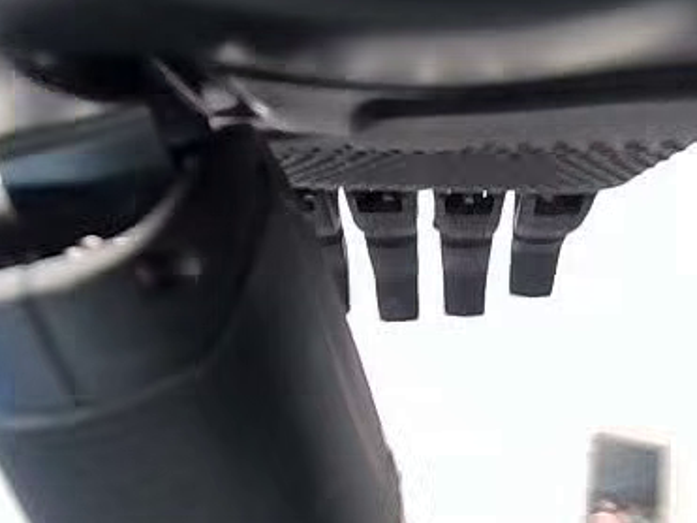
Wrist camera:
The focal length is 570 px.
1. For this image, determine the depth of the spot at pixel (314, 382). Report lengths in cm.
Approximately 6.3 centimeters.
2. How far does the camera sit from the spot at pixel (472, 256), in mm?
Maybe 158 millimeters.
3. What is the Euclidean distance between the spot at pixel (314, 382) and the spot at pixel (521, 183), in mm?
45 millimeters or so.
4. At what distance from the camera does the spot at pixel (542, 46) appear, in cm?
It's about 4.9 centimeters away.
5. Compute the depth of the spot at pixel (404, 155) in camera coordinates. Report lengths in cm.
The spot at pixel (404, 155) sits about 7.5 centimeters away.
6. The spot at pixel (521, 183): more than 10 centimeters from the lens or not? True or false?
False.
